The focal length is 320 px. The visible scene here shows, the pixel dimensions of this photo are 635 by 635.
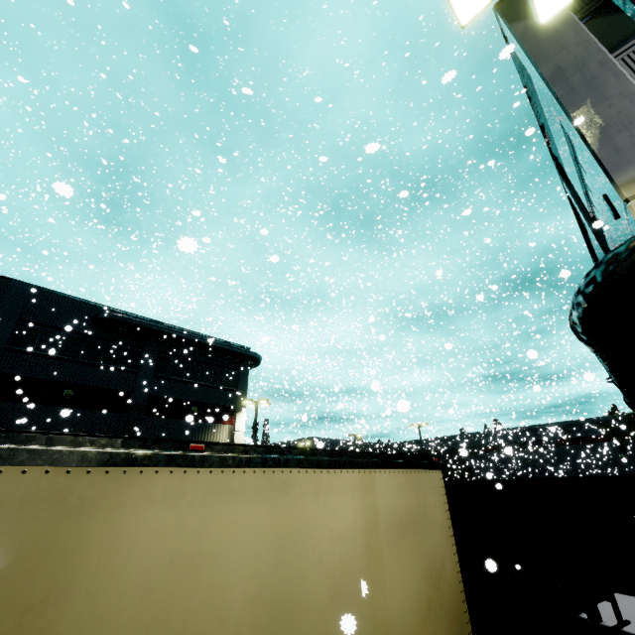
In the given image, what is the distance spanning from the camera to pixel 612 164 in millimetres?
5594

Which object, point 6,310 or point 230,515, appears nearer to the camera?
point 230,515

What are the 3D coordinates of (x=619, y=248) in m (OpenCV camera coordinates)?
(4.23, -0.96, 4.44)

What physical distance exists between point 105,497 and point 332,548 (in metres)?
2.47

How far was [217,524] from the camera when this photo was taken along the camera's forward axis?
280cm

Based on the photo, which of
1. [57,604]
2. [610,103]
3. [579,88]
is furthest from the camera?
[579,88]

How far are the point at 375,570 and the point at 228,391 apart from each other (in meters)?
24.6

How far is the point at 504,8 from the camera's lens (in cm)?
851

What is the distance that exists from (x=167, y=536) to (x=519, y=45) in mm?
11764

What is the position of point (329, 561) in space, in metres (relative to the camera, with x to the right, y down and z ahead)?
(0.14, 2.67, 3.47)

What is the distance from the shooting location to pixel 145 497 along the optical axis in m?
2.50

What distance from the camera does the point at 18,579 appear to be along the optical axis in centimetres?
191

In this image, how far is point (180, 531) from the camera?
2.58 meters

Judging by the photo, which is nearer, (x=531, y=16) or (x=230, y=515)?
(x=230, y=515)

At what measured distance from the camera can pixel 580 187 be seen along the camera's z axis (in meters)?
11.4

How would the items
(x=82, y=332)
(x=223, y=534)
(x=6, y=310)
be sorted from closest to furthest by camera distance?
(x=223, y=534), (x=6, y=310), (x=82, y=332)

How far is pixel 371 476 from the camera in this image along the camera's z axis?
14.5 feet

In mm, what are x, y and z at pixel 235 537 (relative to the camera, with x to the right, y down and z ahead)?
(-740, 1987, 2871)

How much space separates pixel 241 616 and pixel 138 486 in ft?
4.70

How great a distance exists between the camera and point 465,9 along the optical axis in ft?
15.7

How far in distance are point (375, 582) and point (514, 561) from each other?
7.13 metres

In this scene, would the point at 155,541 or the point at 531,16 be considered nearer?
the point at 155,541

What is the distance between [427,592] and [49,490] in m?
4.80
